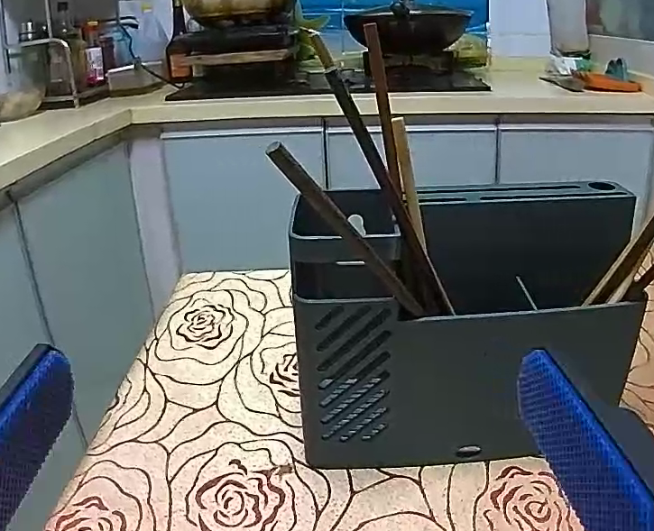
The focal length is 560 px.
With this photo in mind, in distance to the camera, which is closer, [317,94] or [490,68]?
[317,94]

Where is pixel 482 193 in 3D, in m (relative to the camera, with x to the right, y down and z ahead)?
(0.094, -0.042, 0.327)

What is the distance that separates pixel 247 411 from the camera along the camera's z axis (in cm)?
40.4

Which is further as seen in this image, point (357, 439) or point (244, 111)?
point (244, 111)

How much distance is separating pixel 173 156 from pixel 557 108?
842 mm

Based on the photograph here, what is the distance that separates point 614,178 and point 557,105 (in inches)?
8.77

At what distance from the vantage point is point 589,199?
12.14 inches

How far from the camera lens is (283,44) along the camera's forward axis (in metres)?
1.214

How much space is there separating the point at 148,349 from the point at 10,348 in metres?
0.435

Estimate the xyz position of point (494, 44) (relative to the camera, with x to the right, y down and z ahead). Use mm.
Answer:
(520, -656, 1541)

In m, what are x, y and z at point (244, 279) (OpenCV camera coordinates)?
(-0.090, 0.016, 0.604)

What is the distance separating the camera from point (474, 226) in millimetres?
318

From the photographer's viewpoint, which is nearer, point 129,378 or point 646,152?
point 129,378

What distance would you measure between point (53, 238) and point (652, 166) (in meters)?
1.255

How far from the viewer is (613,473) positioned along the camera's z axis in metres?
0.076

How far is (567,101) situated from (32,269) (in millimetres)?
1083

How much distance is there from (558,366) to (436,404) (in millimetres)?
227

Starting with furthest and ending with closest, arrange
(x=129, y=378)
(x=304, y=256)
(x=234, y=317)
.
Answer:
(x=234, y=317) → (x=129, y=378) → (x=304, y=256)

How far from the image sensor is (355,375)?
314 mm

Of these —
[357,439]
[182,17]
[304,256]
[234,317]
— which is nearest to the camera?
[304,256]

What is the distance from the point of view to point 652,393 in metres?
0.378

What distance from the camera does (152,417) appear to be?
1.292 ft

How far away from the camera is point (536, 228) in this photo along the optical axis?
0.317 metres
